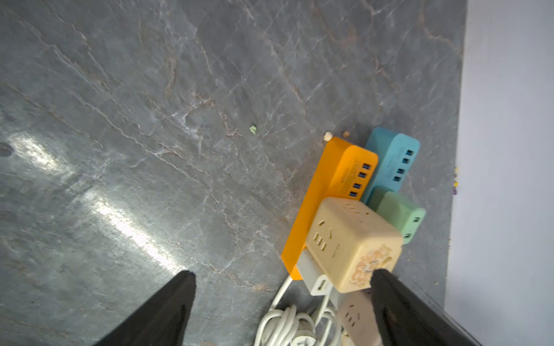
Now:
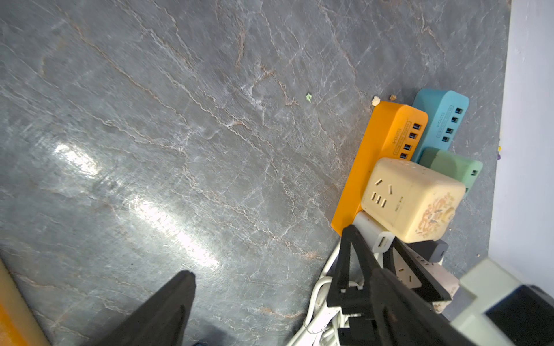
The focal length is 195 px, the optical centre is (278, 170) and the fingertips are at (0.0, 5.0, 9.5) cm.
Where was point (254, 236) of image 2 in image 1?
[191, 269]
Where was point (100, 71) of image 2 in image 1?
out of view
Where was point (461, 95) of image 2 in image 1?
[411, 138]
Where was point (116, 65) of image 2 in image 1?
[6, 81]
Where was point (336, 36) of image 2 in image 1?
[283, 69]
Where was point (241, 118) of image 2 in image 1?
[172, 146]
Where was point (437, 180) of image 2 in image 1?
[372, 231]
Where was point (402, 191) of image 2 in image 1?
[340, 238]
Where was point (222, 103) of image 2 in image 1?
[148, 130]
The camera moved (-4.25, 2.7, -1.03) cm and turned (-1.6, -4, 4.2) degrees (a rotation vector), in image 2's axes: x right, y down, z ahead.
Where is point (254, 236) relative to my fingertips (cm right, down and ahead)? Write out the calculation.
In image 1: (191, 269)
Lens distortion: small
Without the rotation = (191, 269) rotated by (1.6, 4, -4.2) degrees = (215, 265)
Parallax in x = 215 − 254 = -39 px
Pixels from centre = 215 − 278 = -63 px
Depth = (focal length × move right − pixels from centre × move ahead) ÷ parallax = (195 × (-4.25) − (-63) × (-1.03)) ÷ (-39) = (-828.75 − 64.89) ÷ (-39) = -893.64 ÷ (-39) = 22.9 cm
Right of the camera ≈ -2.9 cm
Down from the camera ≈ 7.3 cm
Offset = (right, down, depth) − fingertips = (-2.9, 7.3, 22.9) − (0.0, 5.0, 9.5) = (-2.9, 2.3, 13.4) cm
Between the fingers? no
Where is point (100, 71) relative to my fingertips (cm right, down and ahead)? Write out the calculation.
In image 1: out of view, so can't triangulate
Estimated depth ≈ 13.1 cm
Right of the camera ≈ -12.1 cm
Down from the camera ≈ -6.3 cm
Offset = (right, down, depth) − fingertips = (-12.1, -6.3, 13.1) − (0.0, 5.0, 9.5) = (-12.1, -11.3, 3.6) cm
Between the fingers? no
